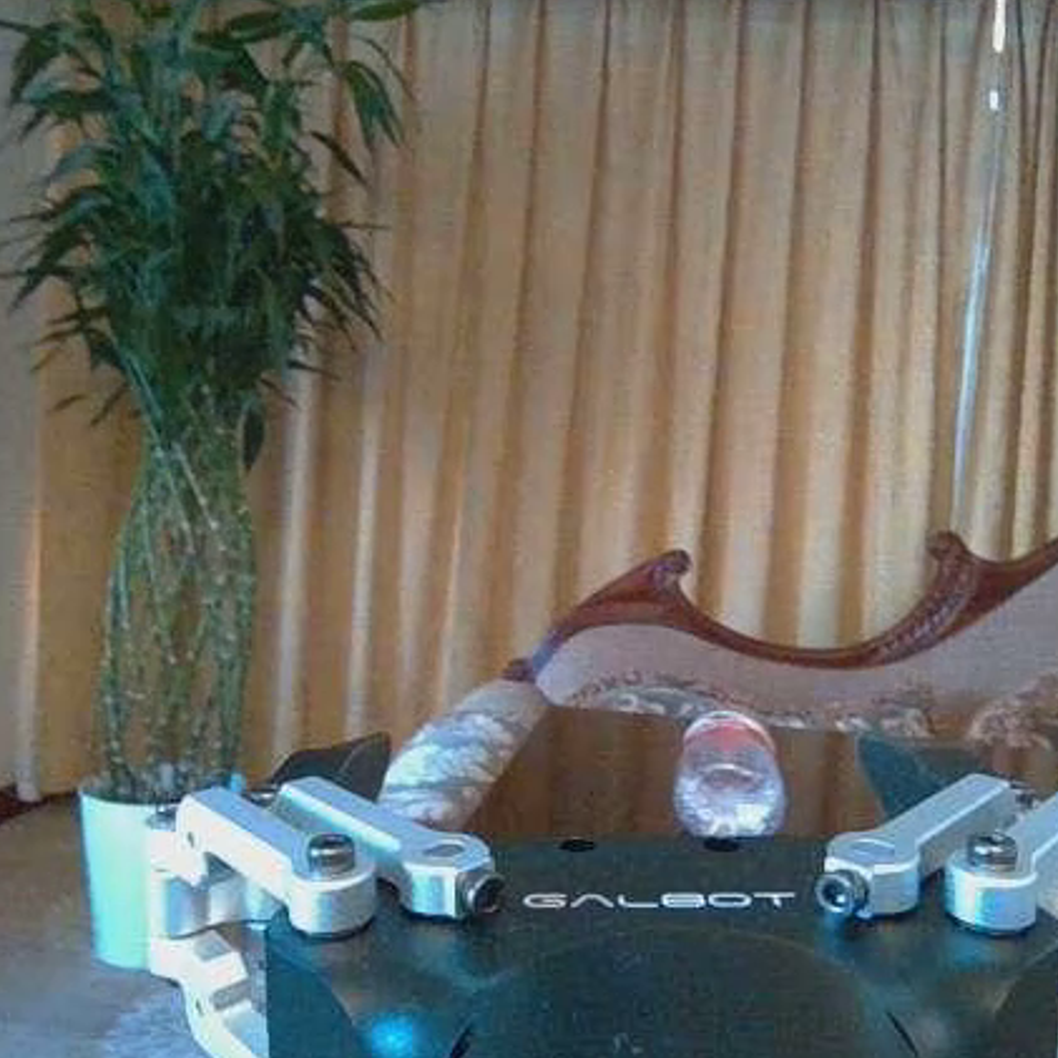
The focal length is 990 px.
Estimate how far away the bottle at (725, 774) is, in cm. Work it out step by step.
True span: about 6.2 cm
Edges: (677, 774), (780, 774)
Span in the image = 780 - 677 = 103 px
Distance = focal length * true span / span in the image = 990 * 6.2 / 103 = 59.6 cm
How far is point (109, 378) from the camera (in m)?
2.69
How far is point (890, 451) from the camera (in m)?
2.52
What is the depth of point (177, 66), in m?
1.95
